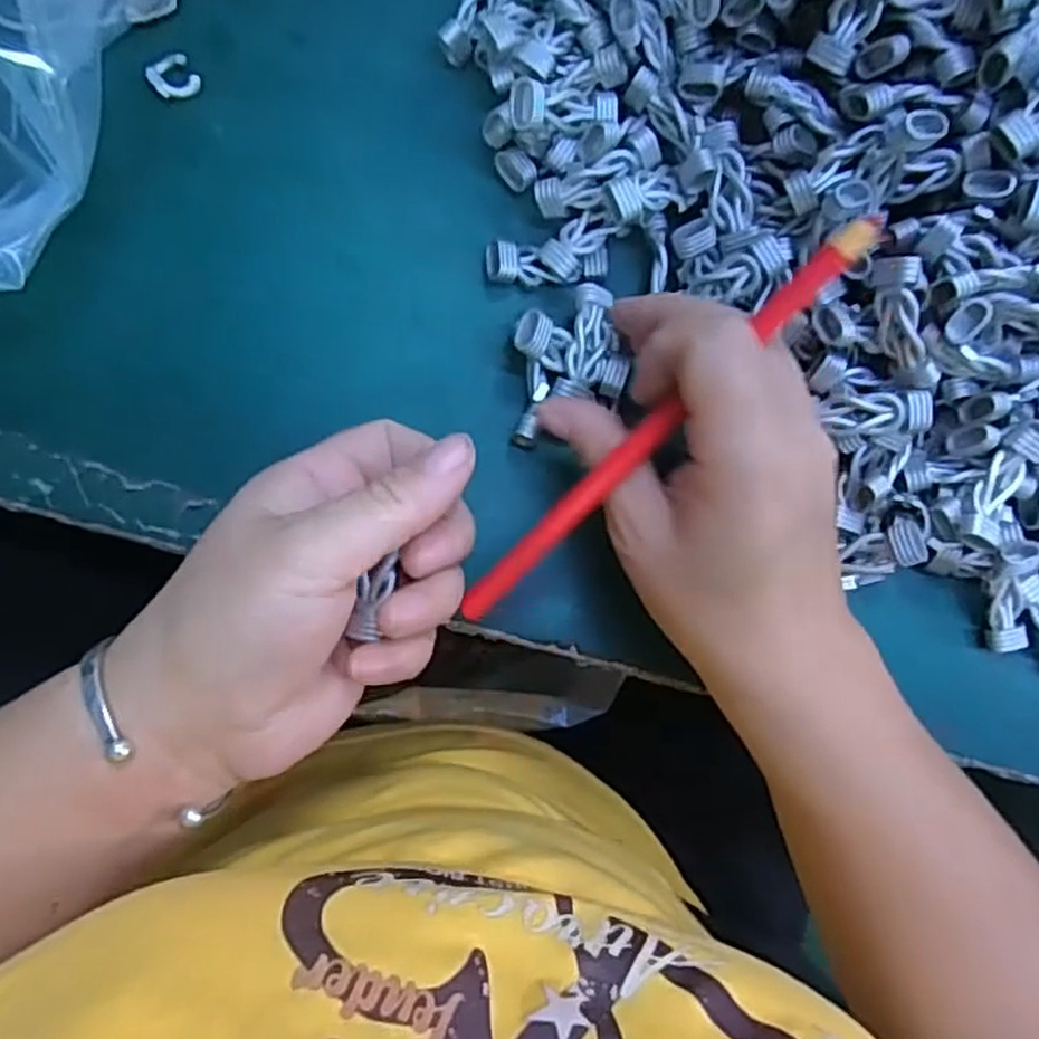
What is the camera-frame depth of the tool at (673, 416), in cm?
24.7
